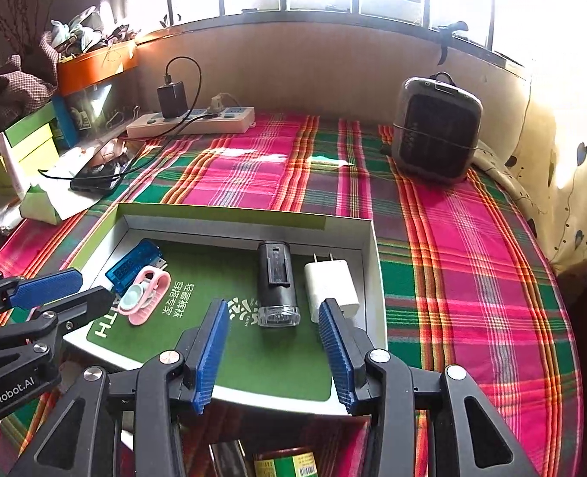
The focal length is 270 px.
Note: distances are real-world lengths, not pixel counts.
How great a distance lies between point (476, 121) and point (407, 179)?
0.13 meters

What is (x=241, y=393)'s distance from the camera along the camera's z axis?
14.2 cm

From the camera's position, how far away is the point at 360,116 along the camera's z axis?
48.3 cm

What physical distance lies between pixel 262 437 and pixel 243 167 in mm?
293

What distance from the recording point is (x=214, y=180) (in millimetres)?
307

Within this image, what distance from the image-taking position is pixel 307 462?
0.307 feet

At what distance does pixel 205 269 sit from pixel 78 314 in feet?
0.38

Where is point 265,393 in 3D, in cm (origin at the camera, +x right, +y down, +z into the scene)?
(-1.5, 9.5, 14.3)

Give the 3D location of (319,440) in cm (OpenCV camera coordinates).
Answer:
(1.8, 11.9, 12.3)

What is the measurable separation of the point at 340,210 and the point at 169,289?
0.594 ft

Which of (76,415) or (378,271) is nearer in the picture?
(76,415)

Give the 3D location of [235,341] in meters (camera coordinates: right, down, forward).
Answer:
(-0.038, 0.070, 0.167)

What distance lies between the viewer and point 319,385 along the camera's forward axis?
0.484 feet

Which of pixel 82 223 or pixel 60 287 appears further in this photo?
pixel 82 223

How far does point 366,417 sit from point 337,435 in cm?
2.1

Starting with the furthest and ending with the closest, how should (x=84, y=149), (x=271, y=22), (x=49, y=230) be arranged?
(x=84, y=149)
(x=271, y=22)
(x=49, y=230)

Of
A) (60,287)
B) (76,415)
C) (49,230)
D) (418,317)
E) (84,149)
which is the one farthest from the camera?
(84,149)

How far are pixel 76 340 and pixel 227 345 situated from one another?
13.0cm

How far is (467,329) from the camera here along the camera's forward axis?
17.3cm

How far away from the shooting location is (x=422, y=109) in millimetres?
275

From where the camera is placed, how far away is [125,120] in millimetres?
528

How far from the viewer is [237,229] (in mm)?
224

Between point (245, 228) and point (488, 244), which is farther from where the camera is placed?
point (488, 244)
